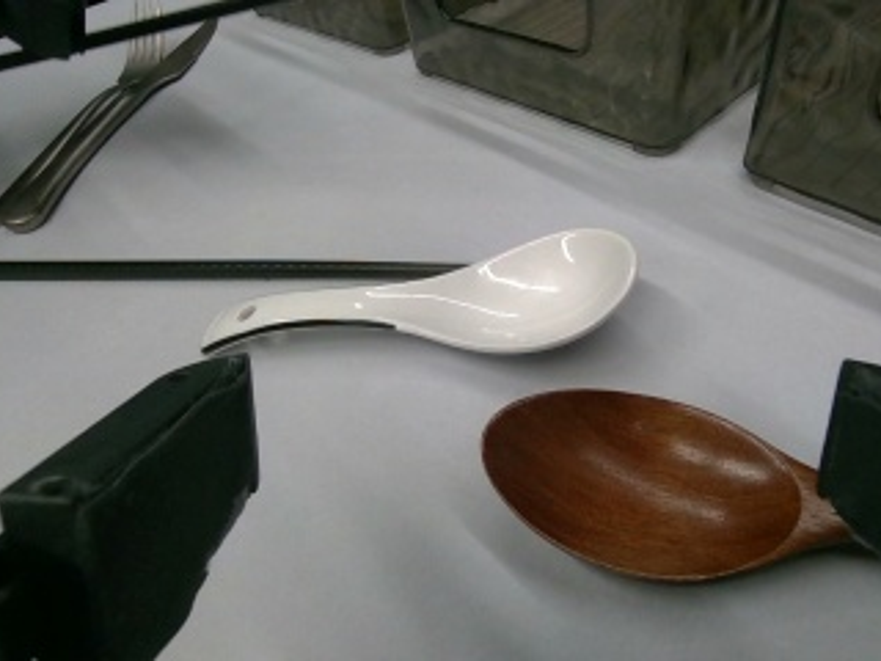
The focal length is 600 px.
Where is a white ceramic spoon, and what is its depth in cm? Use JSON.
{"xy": [444, 296], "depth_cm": 17.3}
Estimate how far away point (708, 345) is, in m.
0.159
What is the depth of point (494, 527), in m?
0.134
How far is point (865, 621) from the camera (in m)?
0.111
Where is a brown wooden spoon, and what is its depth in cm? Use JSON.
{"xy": [642, 483], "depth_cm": 12.6}
